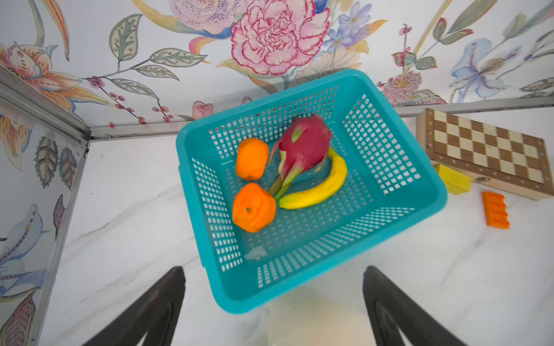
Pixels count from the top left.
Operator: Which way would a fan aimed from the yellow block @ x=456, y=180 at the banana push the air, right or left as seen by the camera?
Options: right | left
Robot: left
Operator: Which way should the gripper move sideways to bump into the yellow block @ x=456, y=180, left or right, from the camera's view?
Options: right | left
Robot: right
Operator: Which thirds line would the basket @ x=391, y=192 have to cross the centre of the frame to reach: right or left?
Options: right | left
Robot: left
